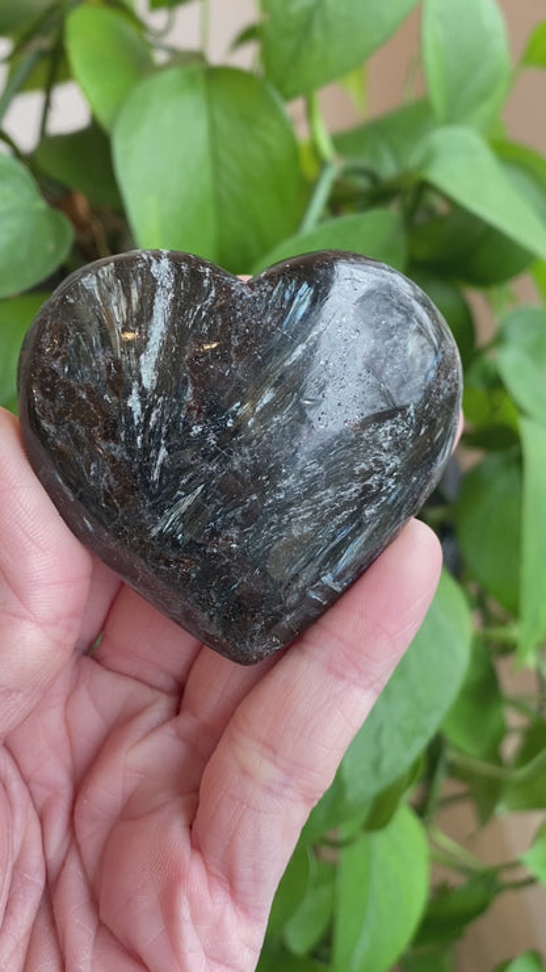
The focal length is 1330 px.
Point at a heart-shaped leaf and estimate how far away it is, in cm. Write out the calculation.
Location: (209, 166)
Opposite edges: (159, 74), (259, 255)
Apparent size = sqrt((259 - 159)**2 + (255 - 74)**2) = 207 px
Actual size ~ 5.0 cm
Depth = focal length * actual size / apparent size = 1330 * 5.0 / 207 = 32.1 cm
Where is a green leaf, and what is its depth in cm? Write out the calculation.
Location: (412, 699)
Opposite edges: (355, 804), (462, 596)
Apparent size = sqrt((462 - 355)**2 + (804 - 596)**2) = 234 px
Actual size ~ 5.2 cm
Depth = focal length * actual size / apparent size = 1330 * 5.2 / 234 = 29.6 cm
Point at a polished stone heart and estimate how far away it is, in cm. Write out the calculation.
Location: (240, 428)
Opposite edges: (24, 424), (453, 436)
Apparent size = sqrt((453 - 24)**2 + (436 - 424)**2) = 429 px
Actual size ~ 8.3 cm
Depth = focal length * actual size / apparent size = 1330 * 8.3 / 429 = 25.7 cm
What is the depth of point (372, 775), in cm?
29.2
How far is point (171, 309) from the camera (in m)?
0.252
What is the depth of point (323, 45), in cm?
31.8
